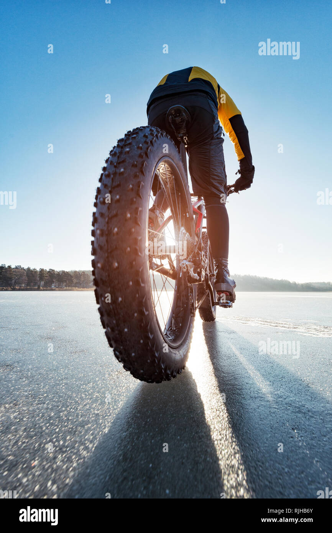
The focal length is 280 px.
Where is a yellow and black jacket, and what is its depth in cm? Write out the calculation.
Location: (219, 99)
Endpoints: (172, 72), (252, 161)
Size in the image = sqrt((252 - 172)^2 + (161 - 72)^2) = 120 px
Actual size ≈ 64.1 cm
Depth = focal length * actual size / size in the image = 280 * 64.1 / 120 = 149.6 cm
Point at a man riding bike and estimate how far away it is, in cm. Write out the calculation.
Location: (206, 153)
Endpoints: (189, 66), (231, 300)
Size in the image = sqrt((231 - 189)^2 + (300 - 66)^2) = 238 px
Actual size ≈ 130.3 cm
Depth = focal length * actual size / size in the image = 280 * 130.3 / 238 = 153.3 cm
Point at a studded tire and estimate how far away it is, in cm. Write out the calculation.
Location: (132, 256)
Endpoints: (128, 132), (138, 378)
Size in the image = sqrt((138 - 128)^2 + (378 - 132)^2) = 246 px
Actual size ≈ 73.4 cm
Depth = focal length * actual size / size in the image = 280 * 73.4 / 246 = 83.5 cm
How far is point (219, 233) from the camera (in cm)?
163.4
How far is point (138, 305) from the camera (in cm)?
81.1
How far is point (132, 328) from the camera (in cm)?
81.4
